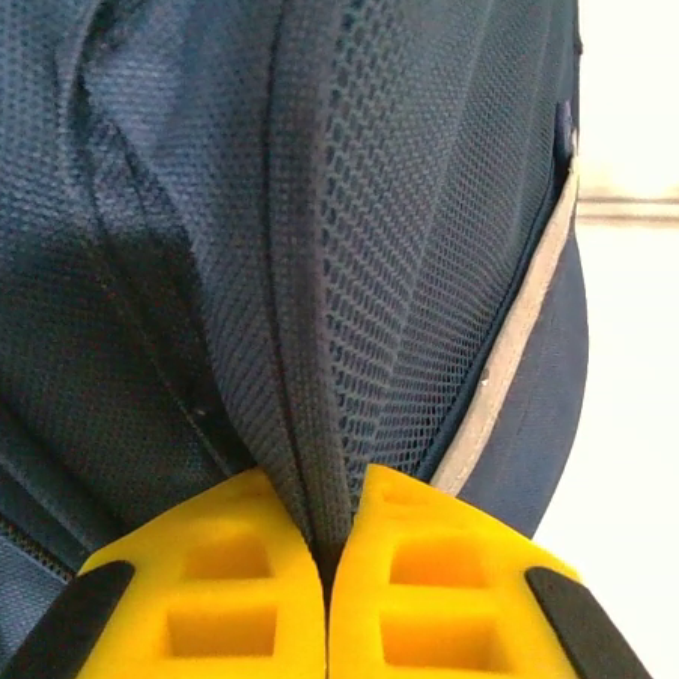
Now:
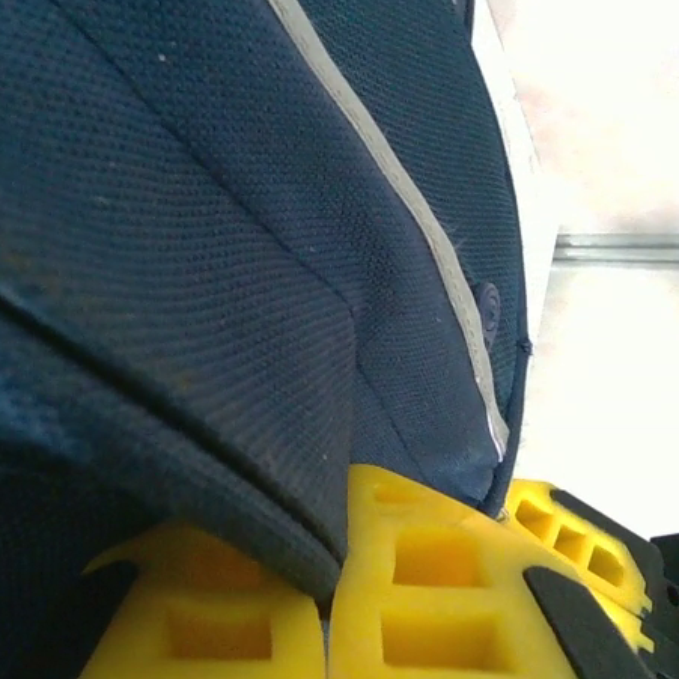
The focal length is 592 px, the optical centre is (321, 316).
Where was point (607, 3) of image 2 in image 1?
out of view
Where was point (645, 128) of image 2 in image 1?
[628, 47]
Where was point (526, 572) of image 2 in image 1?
on the gripper
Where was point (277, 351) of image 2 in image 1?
moved
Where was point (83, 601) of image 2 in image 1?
on the gripper
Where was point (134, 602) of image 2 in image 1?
on the gripper
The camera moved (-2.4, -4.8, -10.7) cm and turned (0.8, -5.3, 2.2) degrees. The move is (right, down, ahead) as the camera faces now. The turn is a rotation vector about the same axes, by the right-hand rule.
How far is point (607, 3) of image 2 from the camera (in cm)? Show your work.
Same point in image 1: out of view, so can't triangulate
Depth: about 48.2 cm
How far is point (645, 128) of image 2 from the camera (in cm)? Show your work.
Same point in image 1: (628, 47)
Lens distortion: small
With the camera's turn undone = (628, 47) rotated by (-0.8, 5.3, -2.2) degrees = (688, 30)
Parallax in y = 30 - 128 = -98 px
Pixels from centre = 30 - 316 = -286 px
Depth = (focal length * move down - pixels from centre * move ahead) / parallax = (592 * (-4.8) - (-286) * (-10.7)) / (-98) = (-2841.6 - 3060.2) / (-98) = -5901.8 / (-98) = 60.2 cm
